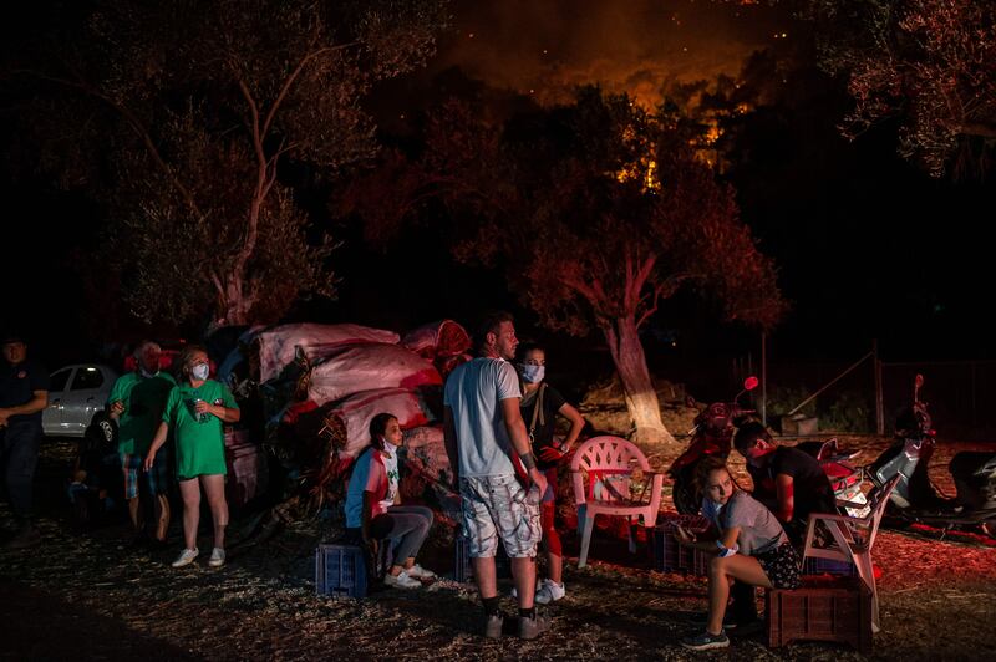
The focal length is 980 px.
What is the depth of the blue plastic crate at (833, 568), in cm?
677.0
